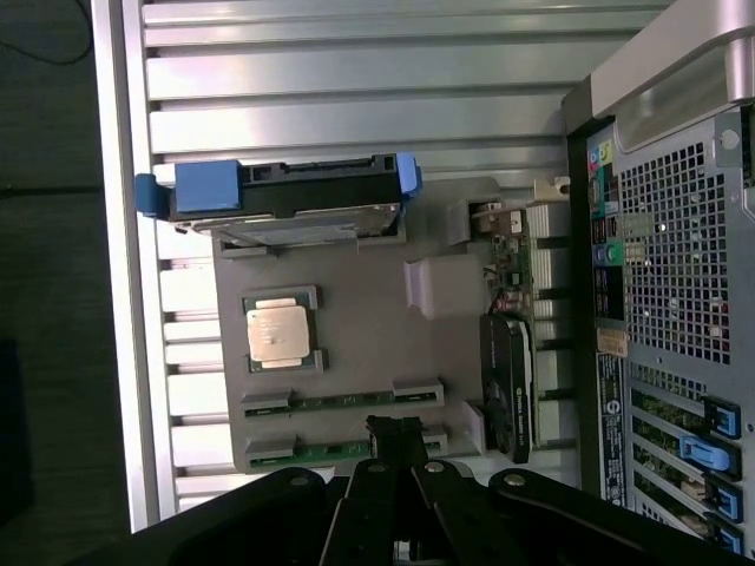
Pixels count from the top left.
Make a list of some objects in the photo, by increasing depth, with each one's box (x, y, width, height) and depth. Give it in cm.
- green circuit board: [486, 226, 47, 97]; 28.6 cm
- green circuit board: [250, 440, 191, 28]; 33.7 cm
- green circuit board: [245, 391, 191, 26]; 34.4 cm

